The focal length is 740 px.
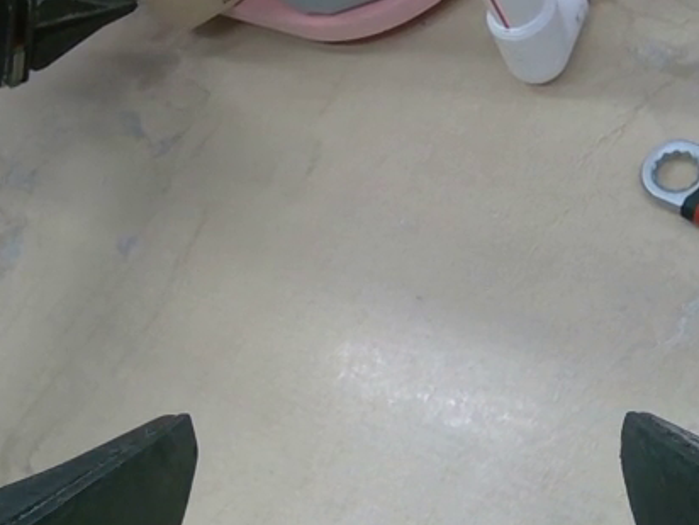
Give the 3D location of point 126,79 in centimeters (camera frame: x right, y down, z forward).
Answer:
(-15.9, -13.2, 53.8)

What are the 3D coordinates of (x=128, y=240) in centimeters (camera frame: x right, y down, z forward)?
(-13.9, -1.4, 47.9)

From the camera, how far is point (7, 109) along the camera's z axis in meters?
0.594

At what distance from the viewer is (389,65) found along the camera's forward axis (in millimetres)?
428

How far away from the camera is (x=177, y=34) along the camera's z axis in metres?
0.529

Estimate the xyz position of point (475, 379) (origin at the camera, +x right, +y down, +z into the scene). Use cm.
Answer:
(5.9, 5.4, 33.7)

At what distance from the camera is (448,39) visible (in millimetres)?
413

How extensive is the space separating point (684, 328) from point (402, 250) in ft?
0.468

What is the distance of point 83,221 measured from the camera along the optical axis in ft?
1.658

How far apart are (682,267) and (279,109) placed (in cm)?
25.8

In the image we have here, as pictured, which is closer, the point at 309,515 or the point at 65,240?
the point at 309,515

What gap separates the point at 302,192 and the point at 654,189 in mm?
194

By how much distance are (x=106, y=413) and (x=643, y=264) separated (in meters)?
0.306

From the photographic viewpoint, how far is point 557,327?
32.7cm

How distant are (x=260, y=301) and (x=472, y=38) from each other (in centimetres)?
18.8

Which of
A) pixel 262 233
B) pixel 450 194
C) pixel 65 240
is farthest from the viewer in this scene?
pixel 65 240

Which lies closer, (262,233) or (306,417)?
(306,417)

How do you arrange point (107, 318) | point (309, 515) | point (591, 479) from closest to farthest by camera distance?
1. point (591, 479)
2. point (309, 515)
3. point (107, 318)

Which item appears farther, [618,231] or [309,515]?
[309,515]

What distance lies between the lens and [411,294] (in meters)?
0.368

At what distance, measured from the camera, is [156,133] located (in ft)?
1.648

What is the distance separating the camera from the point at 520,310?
33.8 cm

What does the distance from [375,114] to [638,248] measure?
17.0 cm
